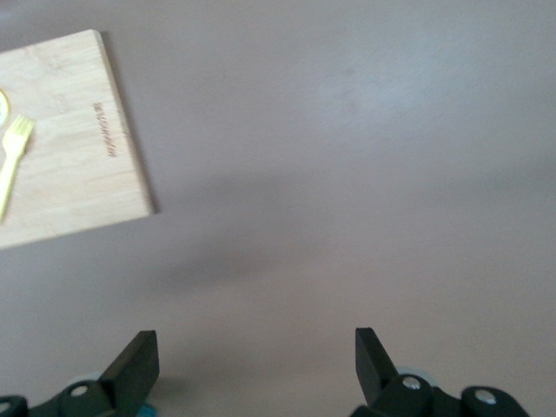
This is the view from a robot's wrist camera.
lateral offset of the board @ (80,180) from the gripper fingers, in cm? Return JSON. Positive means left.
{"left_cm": 24.3}
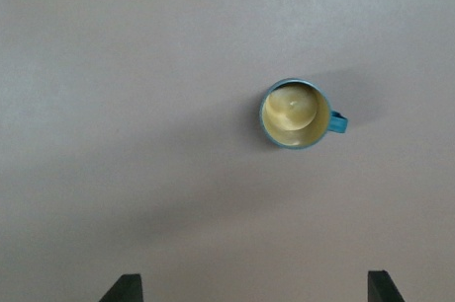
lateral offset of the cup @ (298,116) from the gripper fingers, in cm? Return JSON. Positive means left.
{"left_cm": -3.7}
